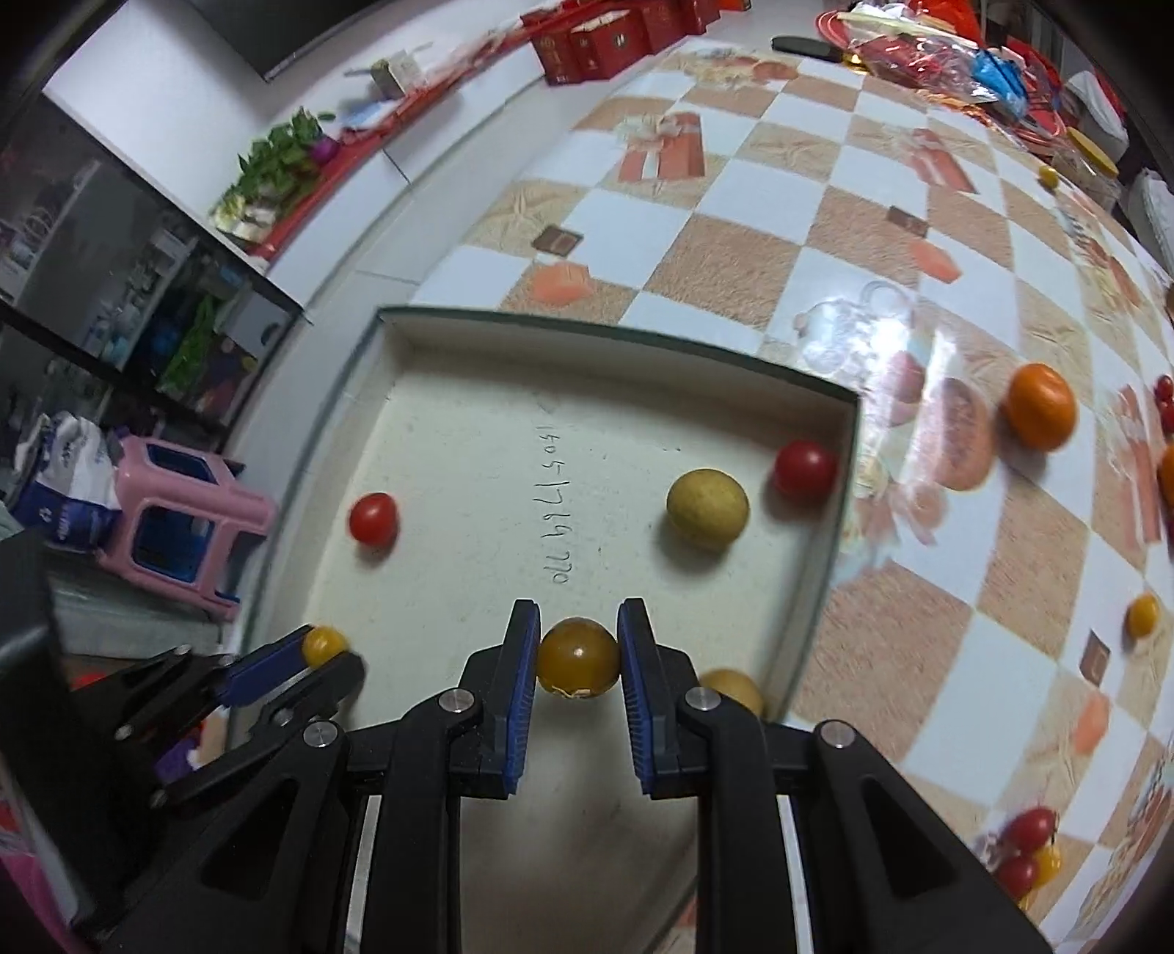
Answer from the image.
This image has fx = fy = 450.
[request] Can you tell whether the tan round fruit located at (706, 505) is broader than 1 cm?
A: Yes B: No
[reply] A
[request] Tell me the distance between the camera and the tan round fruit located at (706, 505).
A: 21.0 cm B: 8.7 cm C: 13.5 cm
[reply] C
